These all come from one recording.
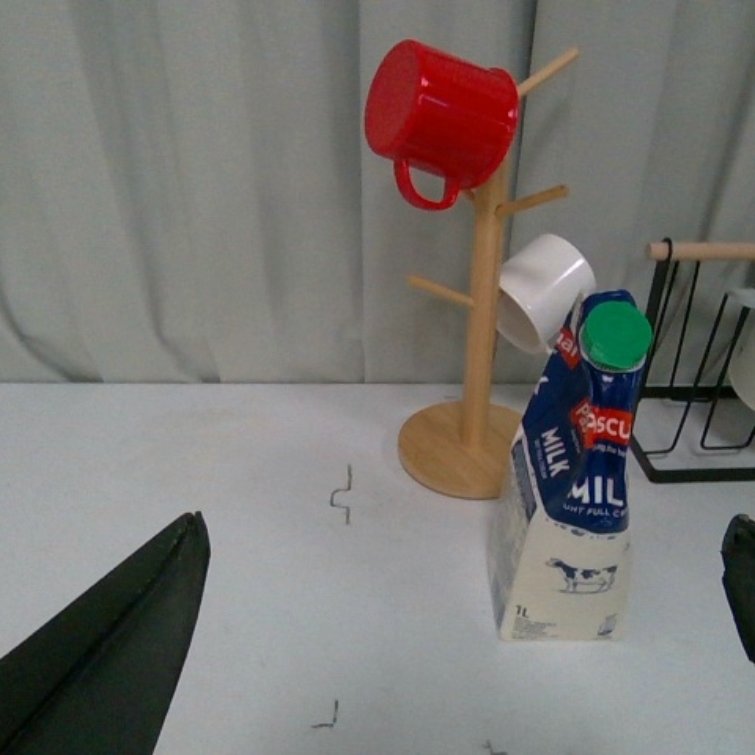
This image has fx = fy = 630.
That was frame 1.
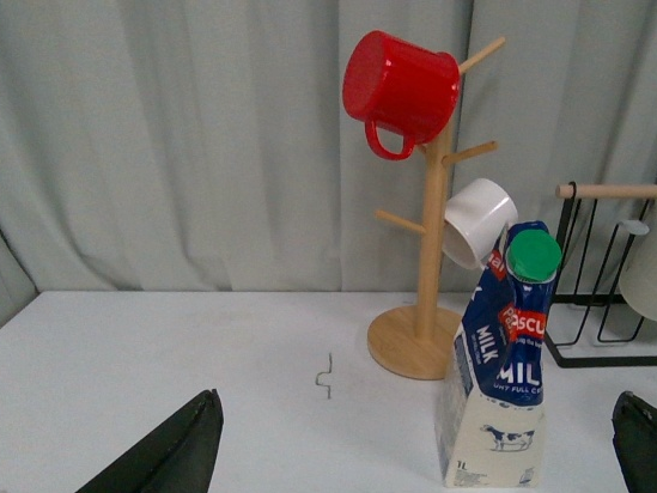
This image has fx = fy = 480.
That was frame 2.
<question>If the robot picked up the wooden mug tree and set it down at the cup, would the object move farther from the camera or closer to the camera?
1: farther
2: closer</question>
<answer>2</answer>
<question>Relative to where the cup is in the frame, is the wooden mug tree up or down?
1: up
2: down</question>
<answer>2</answer>
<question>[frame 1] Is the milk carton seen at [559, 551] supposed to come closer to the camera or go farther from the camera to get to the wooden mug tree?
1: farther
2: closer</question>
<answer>1</answer>
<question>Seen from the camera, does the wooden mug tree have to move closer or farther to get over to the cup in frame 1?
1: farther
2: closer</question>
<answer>2</answer>
